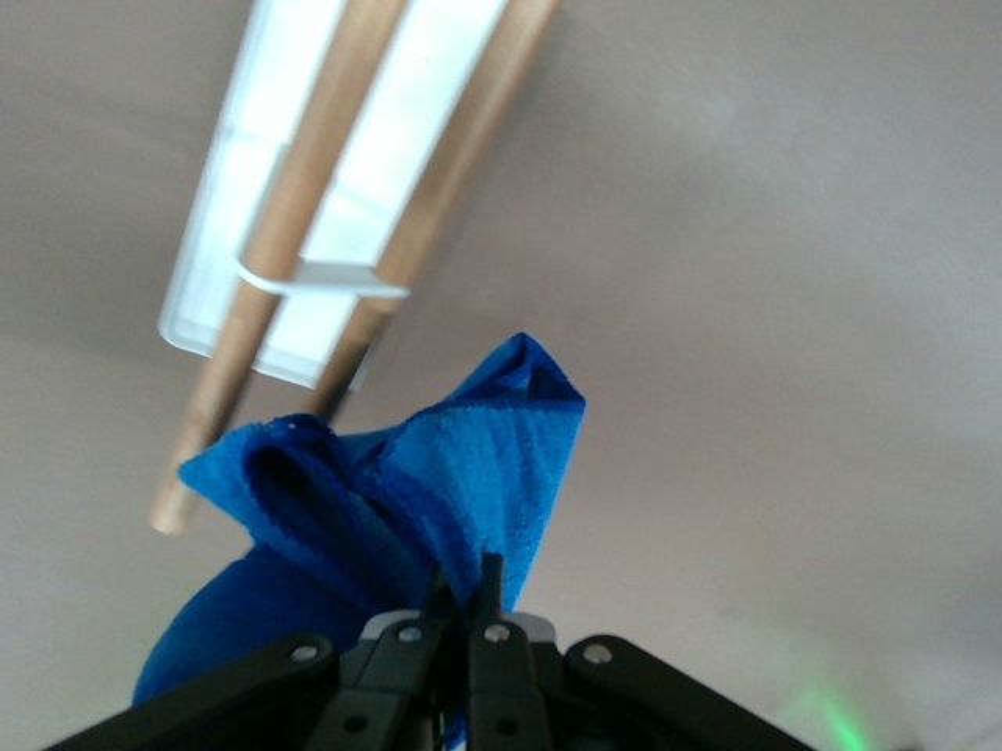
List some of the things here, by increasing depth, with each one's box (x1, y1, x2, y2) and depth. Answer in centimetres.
wooden rod: [150, 0, 407, 534]; 14.8 cm
wooden rod: [307, 0, 559, 421]; 18.0 cm
white ceiling light: [160, 0, 504, 386]; 27.1 cm

